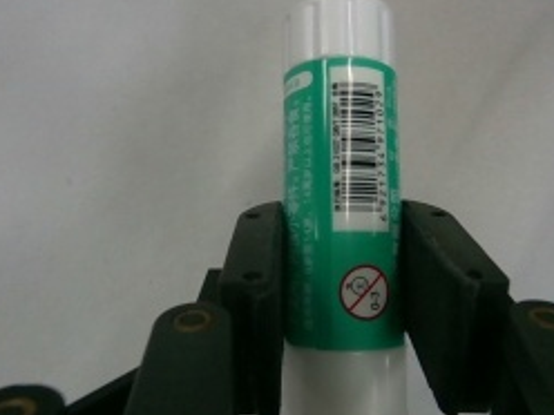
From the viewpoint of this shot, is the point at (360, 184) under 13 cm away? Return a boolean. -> true
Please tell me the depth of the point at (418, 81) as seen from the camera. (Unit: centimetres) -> roughly 17.2 cm
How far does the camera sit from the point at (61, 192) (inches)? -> roughly 5.5 in
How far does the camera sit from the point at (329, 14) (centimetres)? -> roughly 8.6 cm
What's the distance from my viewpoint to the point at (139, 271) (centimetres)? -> roughly 14.2 cm
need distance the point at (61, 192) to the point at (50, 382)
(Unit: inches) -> roughly 2.0 in
